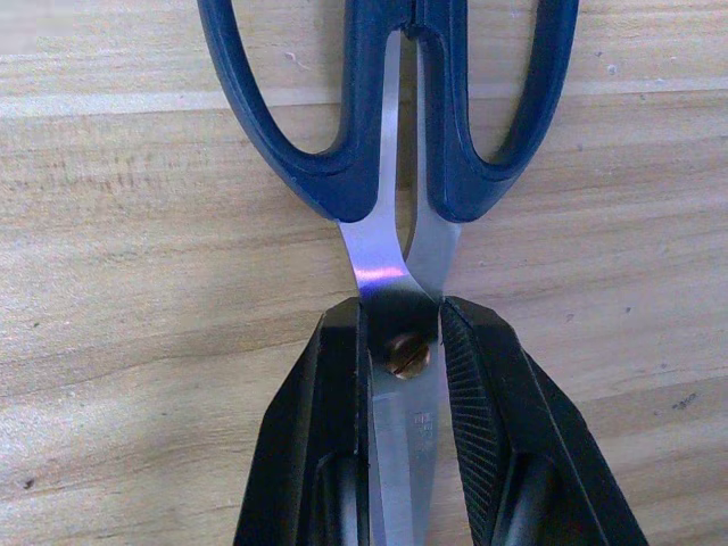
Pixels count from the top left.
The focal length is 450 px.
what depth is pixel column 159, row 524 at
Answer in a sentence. It's about 10.4 centimeters away.
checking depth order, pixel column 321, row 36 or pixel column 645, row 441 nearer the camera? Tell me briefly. Closer: pixel column 321, row 36
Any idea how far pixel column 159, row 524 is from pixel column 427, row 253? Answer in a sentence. It comes to 8.9 centimeters.
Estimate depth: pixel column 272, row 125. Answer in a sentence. Its depth is about 8.3 centimeters.
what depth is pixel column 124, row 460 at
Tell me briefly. 10.2 centimeters.
